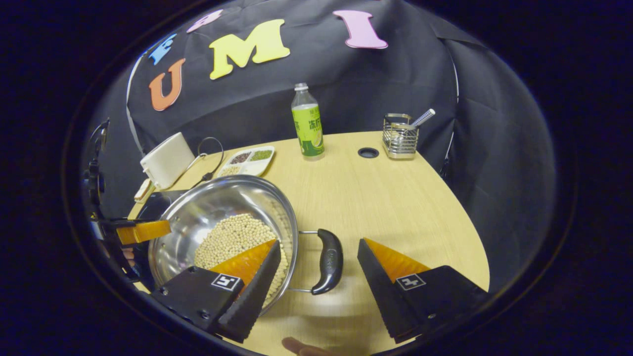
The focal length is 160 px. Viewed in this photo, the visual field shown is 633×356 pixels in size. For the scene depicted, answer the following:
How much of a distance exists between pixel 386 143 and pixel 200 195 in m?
0.44

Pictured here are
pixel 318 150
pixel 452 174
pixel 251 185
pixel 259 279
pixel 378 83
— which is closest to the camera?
pixel 259 279

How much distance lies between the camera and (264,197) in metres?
0.23

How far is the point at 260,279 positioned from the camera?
0.275 feet

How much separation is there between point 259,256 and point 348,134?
1.618 feet

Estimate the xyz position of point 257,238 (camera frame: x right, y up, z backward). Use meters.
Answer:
(-0.092, -0.099, -0.220)

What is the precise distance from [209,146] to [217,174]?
0.40 meters

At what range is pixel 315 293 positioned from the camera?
0.11 m

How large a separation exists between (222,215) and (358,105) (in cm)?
62.3

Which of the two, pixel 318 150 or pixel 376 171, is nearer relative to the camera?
pixel 376 171

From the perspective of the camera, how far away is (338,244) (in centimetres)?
14.8

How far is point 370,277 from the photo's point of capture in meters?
0.10

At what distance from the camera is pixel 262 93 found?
0.51m

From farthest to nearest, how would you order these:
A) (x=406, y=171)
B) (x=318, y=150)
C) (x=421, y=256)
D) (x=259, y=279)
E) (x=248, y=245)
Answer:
(x=318, y=150) > (x=406, y=171) > (x=248, y=245) > (x=421, y=256) > (x=259, y=279)

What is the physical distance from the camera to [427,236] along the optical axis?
0.19m

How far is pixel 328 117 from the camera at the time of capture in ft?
1.97

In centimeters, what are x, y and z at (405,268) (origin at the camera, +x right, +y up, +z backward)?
(6.2, -6.8, -8.3)

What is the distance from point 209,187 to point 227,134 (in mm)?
494

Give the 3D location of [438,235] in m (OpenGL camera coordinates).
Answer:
(0.191, -0.095, -0.182)

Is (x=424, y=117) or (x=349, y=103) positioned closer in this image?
(x=424, y=117)

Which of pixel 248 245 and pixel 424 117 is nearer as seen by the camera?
pixel 248 245

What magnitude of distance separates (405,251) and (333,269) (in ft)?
0.42

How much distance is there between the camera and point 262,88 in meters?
0.50
